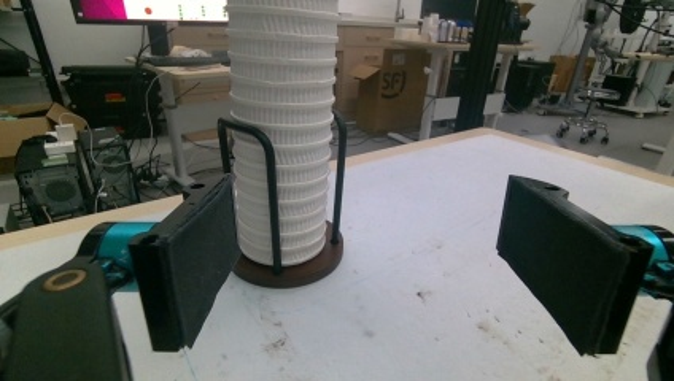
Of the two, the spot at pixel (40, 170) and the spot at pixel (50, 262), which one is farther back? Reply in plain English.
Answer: That's the spot at pixel (40, 170).
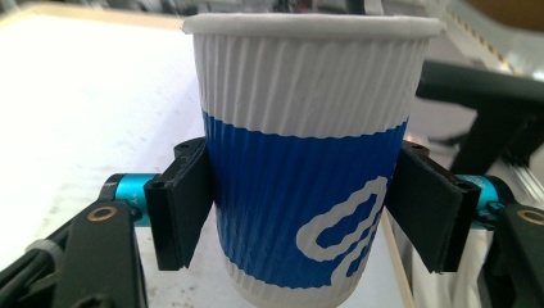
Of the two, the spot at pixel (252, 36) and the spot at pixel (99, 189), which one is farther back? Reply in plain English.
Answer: That's the spot at pixel (99, 189).
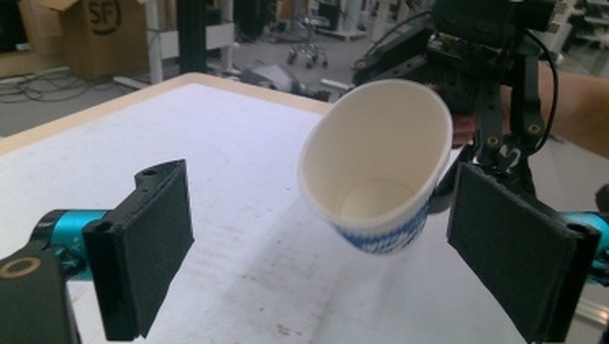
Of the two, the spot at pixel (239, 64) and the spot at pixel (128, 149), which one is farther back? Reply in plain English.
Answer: That's the spot at pixel (239, 64).
